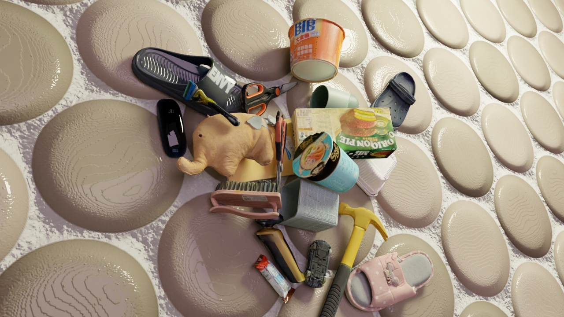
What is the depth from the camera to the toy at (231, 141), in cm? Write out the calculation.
Opposite edges: (179, 157), (274, 157)
True span parallel to the image plane ≈ 20.0 cm
Apparent span = 274 - 179 = 95 px
Focal length ≈ 400 px
Distance from the camera = focal length · true span / apparent span = 400 · 20.0 / 95 = 84.2 cm
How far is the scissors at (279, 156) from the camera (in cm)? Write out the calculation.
Opposite edges: (279, 111), (279, 192)
True span parallel to the image plane ≈ 18.1 cm
Apparent span = 192 - 111 = 81 px
Distance from the camera = focal length · true span / apparent span = 400 · 18.1 / 81 = 89.4 cm
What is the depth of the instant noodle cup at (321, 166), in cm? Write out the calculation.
Opposite edges: (296, 149), (358, 175)
True span parallel to the image plane ≈ 14.8 cm
Apparent span = √((358 - 296)² + (175 - 149)²) = 67 px
Distance from the camera = focal length · true span / apparent span = 400 · 14.8 / 67 = 88.4 cm
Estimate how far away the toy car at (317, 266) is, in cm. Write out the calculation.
Opposite edges: (322, 240), (312, 287)
True span parallel to the image plane ≈ 10.6 cm
Apparent span = √((322 - 312)² + (287 - 240)²) = 48 px
Distance from the camera = focal length · true span / apparent span = 400 · 10.6 / 48 = 88.3 cm
